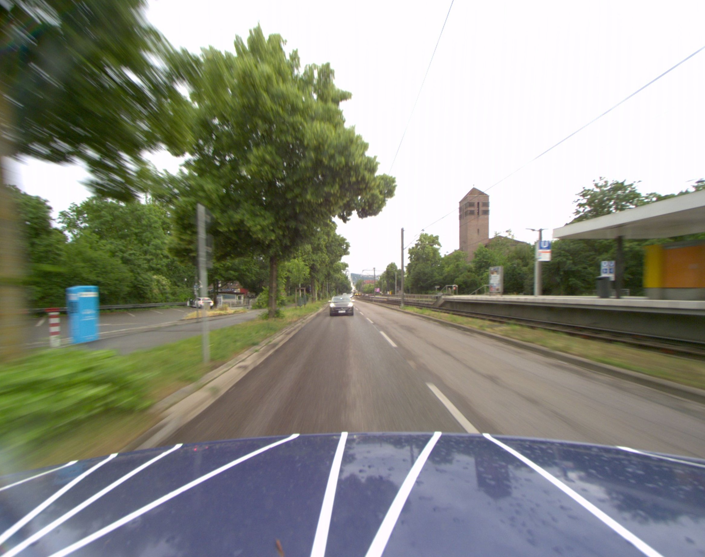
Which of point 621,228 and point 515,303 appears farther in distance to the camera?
point 515,303

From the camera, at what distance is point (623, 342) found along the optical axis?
27.6 feet

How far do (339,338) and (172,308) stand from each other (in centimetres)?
3284

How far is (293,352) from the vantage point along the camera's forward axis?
25.5 ft

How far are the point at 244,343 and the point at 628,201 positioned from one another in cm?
4975

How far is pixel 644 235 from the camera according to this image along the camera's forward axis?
36.6ft

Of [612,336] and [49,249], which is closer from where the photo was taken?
[612,336]

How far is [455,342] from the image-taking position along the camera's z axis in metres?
8.91

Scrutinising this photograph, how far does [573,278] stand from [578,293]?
81.1 inches

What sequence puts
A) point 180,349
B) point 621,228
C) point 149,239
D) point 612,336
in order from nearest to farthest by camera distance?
point 180,349
point 612,336
point 621,228
point 149,239

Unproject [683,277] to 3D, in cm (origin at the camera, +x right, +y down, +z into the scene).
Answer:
(1106, -2, 955)

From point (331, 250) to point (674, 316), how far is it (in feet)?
93.7

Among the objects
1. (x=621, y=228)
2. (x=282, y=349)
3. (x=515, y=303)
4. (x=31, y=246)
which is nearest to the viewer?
(x=282, y=349)

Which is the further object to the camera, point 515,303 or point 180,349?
point 515,303

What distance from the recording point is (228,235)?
454 inches

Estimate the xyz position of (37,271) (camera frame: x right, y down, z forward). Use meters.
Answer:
(-29.73, -0.65, 25.30)

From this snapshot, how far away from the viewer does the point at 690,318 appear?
7.54 meters

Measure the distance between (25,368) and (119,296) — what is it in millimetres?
30539

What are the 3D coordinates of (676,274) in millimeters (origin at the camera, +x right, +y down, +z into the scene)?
(11058, -103, 9769)

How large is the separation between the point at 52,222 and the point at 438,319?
2644 centimetres

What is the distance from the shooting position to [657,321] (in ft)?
29.0

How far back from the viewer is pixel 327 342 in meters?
9.10

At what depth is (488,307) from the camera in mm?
18451
